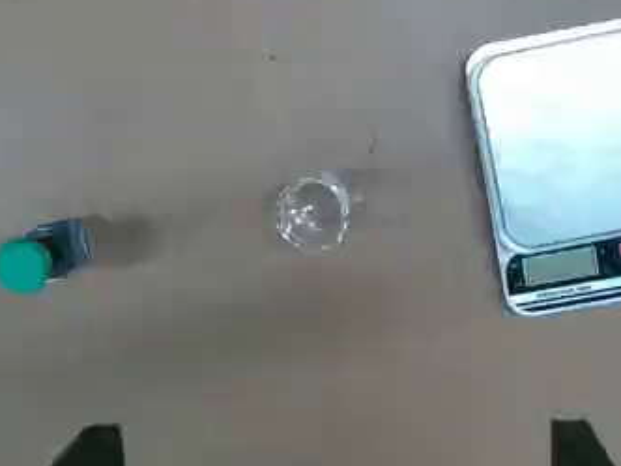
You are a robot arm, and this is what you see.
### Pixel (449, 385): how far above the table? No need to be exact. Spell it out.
Zero millimetres

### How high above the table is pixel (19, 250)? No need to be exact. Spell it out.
Seventy-three millimetres

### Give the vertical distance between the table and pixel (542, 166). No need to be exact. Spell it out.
Thirty millimetres

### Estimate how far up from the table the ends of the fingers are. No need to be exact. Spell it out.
Three hundred ninety-five millimetres

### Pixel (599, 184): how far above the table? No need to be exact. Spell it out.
Twenty-nine millimetres

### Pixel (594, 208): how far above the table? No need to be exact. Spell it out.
Twenty-eight millimetres

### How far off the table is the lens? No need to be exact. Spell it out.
Five hundred forty-three millimetres

